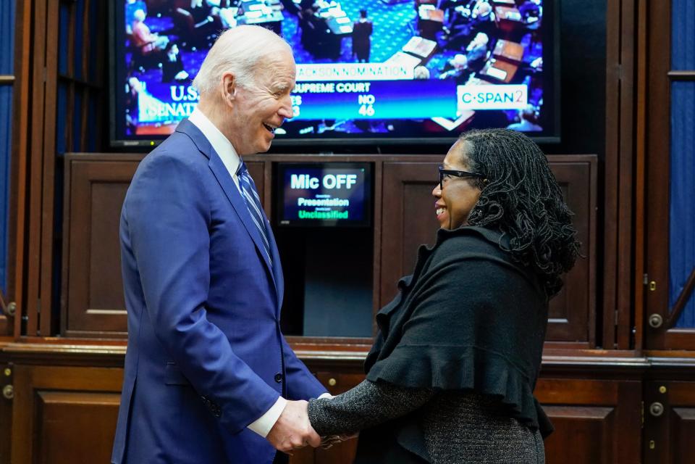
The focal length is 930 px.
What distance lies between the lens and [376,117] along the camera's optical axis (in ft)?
13.2

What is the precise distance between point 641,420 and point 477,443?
5.96ft

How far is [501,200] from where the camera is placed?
6.79 feet

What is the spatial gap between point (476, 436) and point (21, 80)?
2.68 metres

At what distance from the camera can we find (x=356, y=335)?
13.2 feet

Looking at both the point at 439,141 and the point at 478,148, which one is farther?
the point at 439,141

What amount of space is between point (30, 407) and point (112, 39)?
161 centimetres

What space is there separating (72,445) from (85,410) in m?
0.16

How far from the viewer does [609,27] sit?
11.9 ft

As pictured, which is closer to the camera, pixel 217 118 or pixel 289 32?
pixel 217 118

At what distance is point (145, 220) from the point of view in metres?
2.05

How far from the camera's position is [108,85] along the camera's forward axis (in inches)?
167

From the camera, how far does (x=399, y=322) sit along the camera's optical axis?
2.08m

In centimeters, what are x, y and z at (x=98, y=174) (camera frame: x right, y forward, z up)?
(-104, 386, 24)

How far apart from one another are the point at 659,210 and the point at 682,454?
951 millimetres

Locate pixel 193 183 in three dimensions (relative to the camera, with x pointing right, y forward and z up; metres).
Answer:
(-0.35, 2.10, 0.11)

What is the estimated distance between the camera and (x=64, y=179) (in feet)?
12.7

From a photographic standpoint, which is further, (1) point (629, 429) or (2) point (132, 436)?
(1) point (629, 429)

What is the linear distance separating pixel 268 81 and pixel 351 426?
2.82ft

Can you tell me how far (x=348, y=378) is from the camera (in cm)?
372

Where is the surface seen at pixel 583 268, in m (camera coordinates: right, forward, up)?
(0.93, 3.66, -0.14)
